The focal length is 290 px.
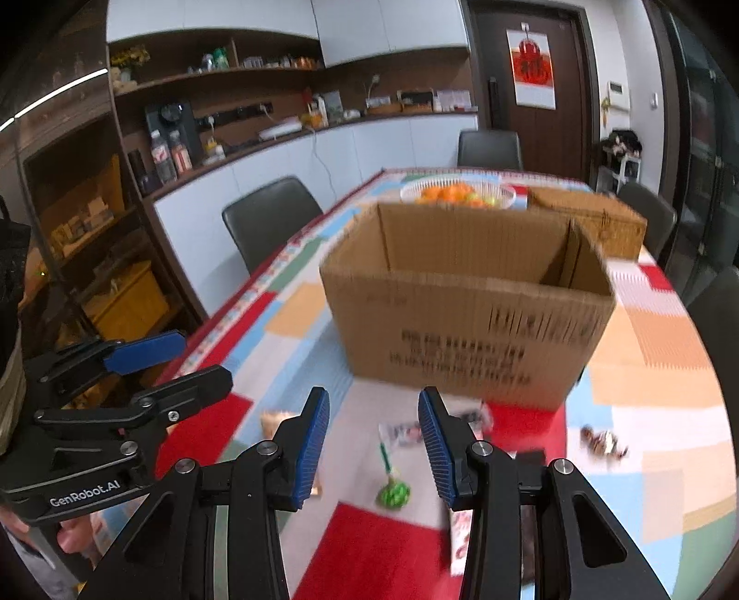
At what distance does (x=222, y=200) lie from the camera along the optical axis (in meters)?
0.938

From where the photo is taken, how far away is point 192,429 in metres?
0.285

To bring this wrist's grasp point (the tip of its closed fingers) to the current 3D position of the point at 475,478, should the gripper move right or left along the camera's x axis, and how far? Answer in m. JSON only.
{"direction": "right", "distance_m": 0.028}

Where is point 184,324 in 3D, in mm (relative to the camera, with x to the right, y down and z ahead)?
(-819, 29, 1035)

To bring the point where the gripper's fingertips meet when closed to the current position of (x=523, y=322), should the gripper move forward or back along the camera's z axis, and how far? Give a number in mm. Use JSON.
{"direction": "forward", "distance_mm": 48}

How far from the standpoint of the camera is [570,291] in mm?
249

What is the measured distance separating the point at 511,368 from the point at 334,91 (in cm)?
246.7

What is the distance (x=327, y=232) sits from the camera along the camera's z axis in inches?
25.24

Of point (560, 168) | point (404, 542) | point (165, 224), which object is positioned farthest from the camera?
point (560, 168)

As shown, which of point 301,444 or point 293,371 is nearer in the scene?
point 301,444

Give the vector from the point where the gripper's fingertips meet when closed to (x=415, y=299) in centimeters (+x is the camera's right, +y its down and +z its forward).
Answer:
(2.9, -5.0, 7.3)

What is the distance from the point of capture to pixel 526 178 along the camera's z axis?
0.850 meters

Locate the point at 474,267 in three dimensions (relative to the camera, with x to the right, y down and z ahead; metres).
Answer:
(0.120, -0.060, 0.319)

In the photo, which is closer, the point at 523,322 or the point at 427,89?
the point at 523,322

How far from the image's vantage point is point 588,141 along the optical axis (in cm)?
139.5

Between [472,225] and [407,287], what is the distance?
0.146 meters

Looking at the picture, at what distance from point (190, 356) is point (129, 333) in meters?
0.716

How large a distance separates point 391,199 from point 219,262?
0.704 meters

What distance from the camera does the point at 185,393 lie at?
0.110 meters

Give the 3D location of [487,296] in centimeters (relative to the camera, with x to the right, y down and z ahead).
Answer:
(7.4, -1.4, 17.5)

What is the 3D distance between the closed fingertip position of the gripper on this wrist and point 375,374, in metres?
0.169

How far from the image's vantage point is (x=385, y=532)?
0.186 meters

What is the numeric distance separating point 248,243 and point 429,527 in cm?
84.9

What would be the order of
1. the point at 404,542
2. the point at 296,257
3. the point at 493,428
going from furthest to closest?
the point at 296,257 > the point at 493,428 > the point at 404,542

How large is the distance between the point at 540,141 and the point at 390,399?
2.391m

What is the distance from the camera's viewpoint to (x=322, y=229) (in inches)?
25.91
